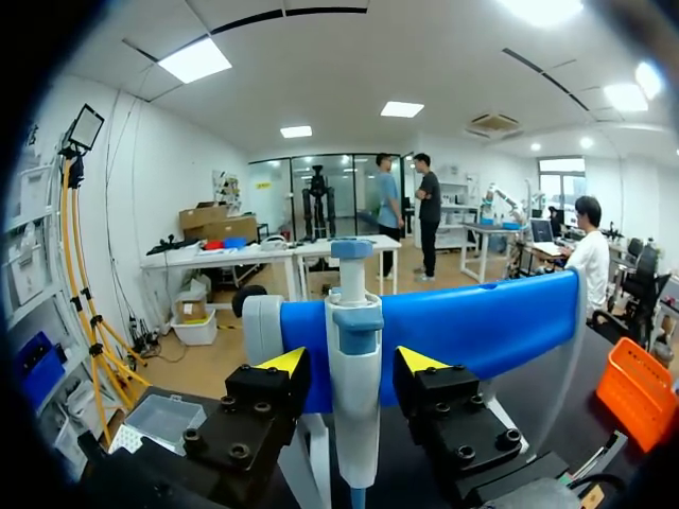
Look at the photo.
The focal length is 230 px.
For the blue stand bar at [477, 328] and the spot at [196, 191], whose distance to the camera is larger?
spot at [196, 191]
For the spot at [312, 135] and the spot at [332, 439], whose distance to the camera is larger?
spot at [312, 135]
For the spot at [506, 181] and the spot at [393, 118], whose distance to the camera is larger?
spot at [506, 181]
